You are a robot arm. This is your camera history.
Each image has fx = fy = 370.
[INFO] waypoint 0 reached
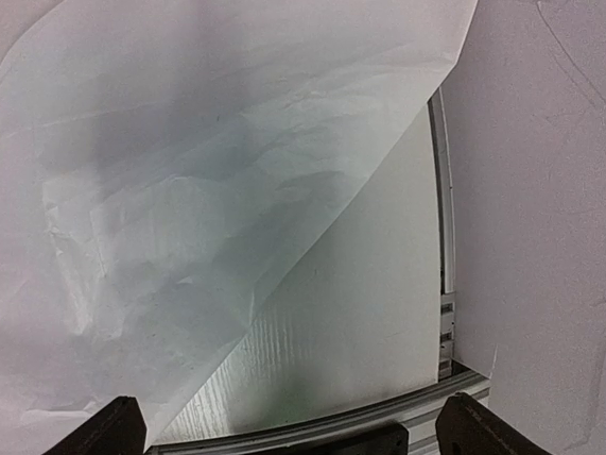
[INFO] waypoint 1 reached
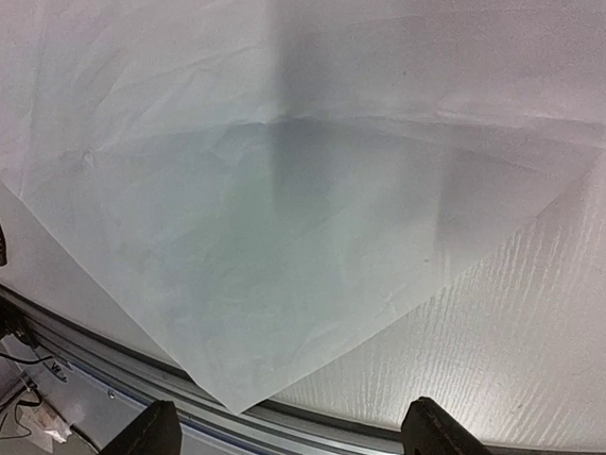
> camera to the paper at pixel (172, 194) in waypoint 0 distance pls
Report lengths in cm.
23.2 cm
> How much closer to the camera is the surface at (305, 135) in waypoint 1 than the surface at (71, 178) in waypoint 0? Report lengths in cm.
7.1 cm
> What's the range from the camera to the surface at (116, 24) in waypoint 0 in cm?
21.3 cm
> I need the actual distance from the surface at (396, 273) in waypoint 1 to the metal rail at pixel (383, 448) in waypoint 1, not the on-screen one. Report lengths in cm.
14.2 cm
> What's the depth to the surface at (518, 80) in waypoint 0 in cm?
22.5 cm
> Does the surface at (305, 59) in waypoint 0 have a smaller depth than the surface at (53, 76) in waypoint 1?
no
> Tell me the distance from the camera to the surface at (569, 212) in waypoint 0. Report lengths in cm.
20.0 cm
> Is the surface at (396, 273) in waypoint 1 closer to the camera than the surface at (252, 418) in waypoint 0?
yes
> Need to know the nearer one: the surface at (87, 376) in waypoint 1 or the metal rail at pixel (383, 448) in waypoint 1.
the metal rail at pixel (383, 448) in waypoint 1
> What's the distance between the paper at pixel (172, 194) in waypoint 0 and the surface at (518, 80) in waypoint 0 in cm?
26.1 cm
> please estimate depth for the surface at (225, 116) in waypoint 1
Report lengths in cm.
14.9 cm
